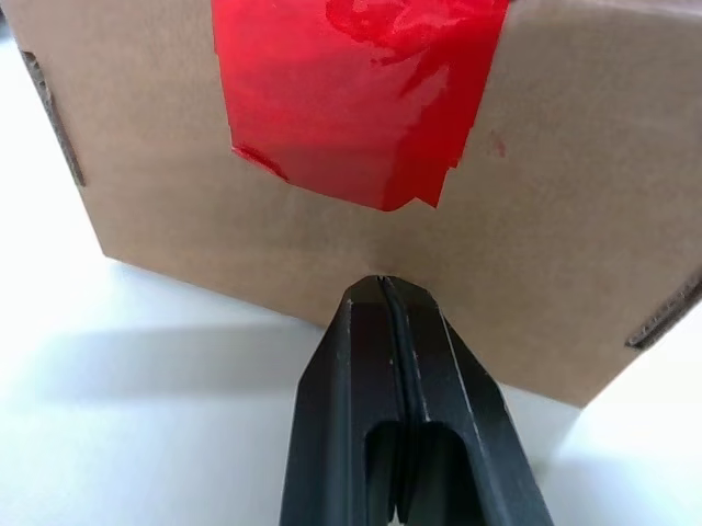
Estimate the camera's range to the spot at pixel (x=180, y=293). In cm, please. About 12.0 centimeters from the camera.
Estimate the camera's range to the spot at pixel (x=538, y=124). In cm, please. About 6.4 centimeters from the camera.
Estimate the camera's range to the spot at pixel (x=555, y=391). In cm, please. About 10.2 centimeters from the camera.
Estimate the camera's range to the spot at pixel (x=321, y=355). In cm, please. About 6.9 centimeters from the camera.
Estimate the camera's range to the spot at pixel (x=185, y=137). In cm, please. About 8.5 centimeters from the camera.
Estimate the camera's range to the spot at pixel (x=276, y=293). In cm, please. About 10.6 centimeters from the camera.
